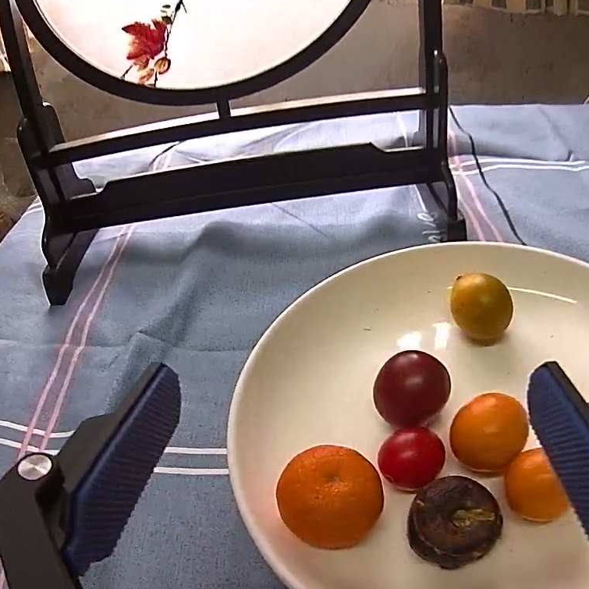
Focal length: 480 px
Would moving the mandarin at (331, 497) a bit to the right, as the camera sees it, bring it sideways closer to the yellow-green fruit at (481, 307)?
Yes.

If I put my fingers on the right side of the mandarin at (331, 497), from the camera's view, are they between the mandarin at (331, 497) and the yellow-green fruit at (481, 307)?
Yes.

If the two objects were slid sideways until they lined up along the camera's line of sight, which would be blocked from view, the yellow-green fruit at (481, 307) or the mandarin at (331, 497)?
The yellow-green fruit.

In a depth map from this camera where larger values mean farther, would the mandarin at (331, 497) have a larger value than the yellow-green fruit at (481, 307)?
No.

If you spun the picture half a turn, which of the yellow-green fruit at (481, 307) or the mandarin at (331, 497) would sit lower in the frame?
The yellow-green fruit.

